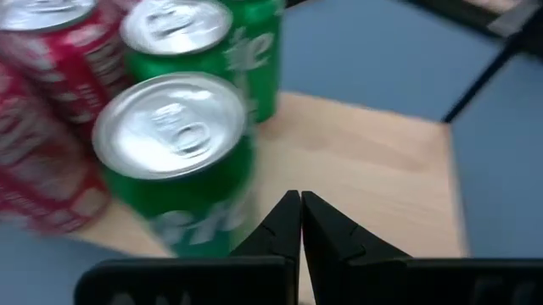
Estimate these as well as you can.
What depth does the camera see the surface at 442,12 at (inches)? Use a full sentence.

Measured from the camera, the surface at 442,12 is 19.9in away.

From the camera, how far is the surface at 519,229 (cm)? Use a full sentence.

The estimated depth of the surface at 519,229 from the camera is 26.6cm.

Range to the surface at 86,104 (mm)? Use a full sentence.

From where the picture was taken, the surface at 86,104 is about 166mm away.

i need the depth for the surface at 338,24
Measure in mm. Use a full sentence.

From where the picture was taken, the surface at 338,24 is about 477mm away.

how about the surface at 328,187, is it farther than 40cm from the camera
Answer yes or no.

No

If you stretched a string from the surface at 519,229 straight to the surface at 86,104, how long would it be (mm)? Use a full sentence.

The Euclidean distance from the surface at 519,229 to the surface at 86,104 measures 384mm.

